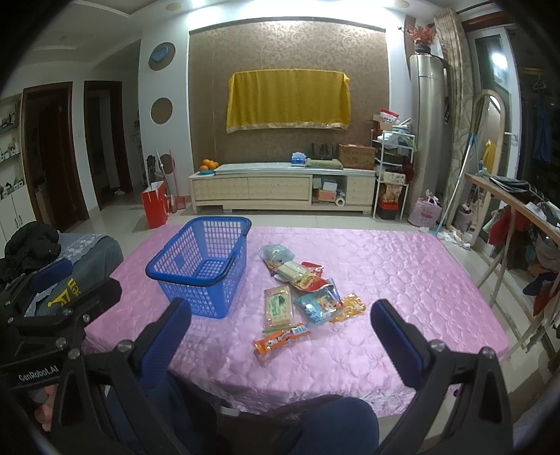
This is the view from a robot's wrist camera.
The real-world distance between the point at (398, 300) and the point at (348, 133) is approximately 1.86 meters.
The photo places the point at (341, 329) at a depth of 0.39 meters.
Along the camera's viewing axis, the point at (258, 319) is 0.42 meters out.
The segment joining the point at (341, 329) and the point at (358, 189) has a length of 1.63 meters.
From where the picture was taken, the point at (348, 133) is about 1.84 meters away.
